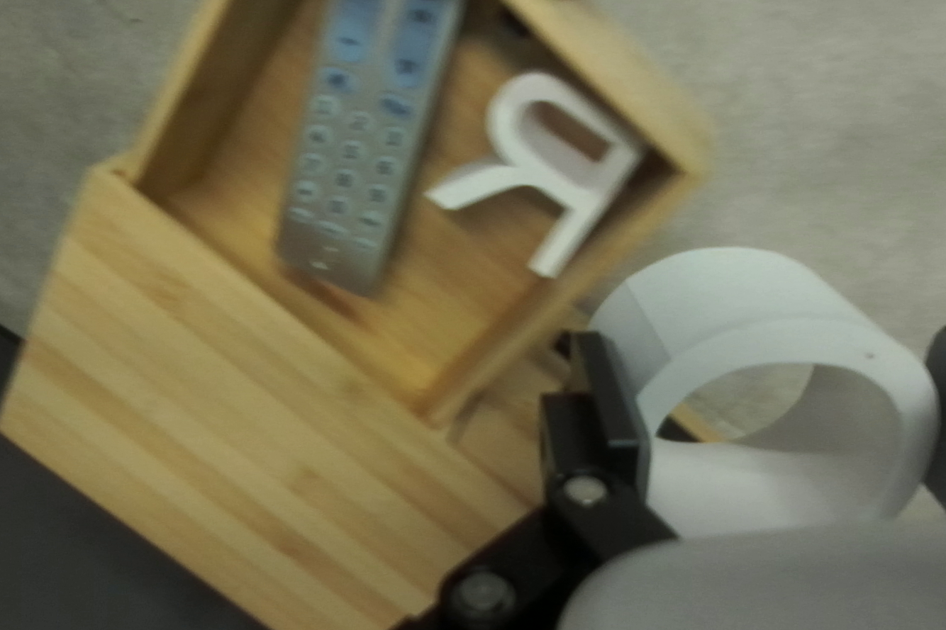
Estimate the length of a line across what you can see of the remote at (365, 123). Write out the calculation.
Real size ≈ 5.0 cm
Edges: (305, 110), (425, 137)
Size in the image = √((425 − 305)² + (137 − 110)²) = 123 px
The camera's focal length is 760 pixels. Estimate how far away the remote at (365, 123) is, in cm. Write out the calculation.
Distance from the camera = focal length × real size / size in the image = 760 × 5.0 / 123 = 30.9 cm
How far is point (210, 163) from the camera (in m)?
0.357
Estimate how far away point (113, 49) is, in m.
0.448
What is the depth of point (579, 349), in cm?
14.4
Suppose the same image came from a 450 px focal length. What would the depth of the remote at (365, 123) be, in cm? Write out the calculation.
Distance from the camera = focal length × real size / size in the image = 450 × 5.0 / 123 = 18.3 cm
